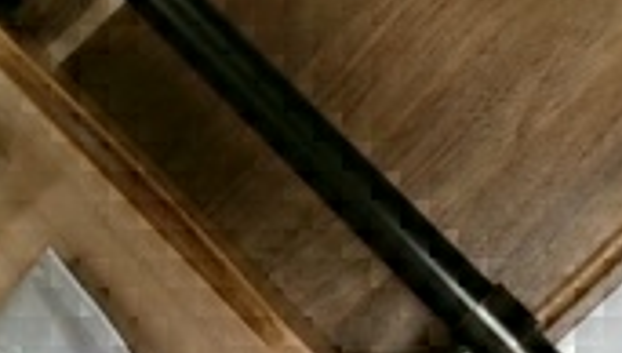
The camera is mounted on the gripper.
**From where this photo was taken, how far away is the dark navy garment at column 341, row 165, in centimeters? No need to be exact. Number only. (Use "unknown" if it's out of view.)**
unknown

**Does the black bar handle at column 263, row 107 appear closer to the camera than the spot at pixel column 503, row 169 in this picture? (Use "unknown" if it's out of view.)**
yep

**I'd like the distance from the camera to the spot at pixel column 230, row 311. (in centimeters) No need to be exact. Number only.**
36

